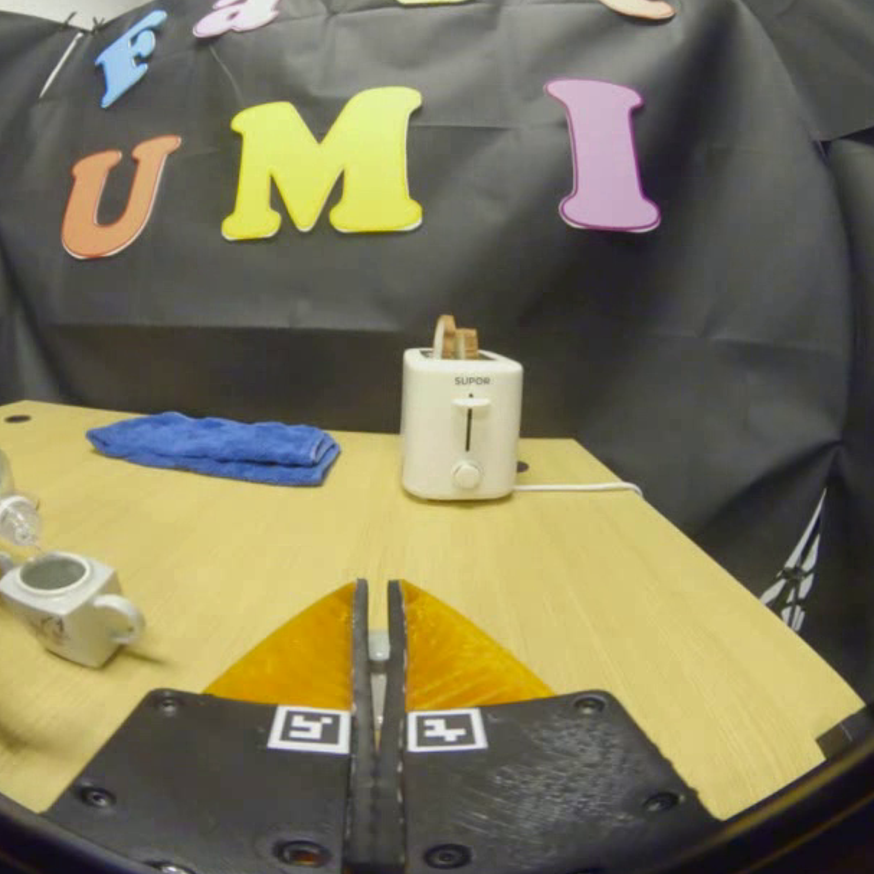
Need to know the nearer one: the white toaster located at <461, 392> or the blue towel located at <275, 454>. The white toaster
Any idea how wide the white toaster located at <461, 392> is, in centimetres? 12.1 centimetres
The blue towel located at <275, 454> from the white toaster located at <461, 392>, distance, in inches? 9.6 inches
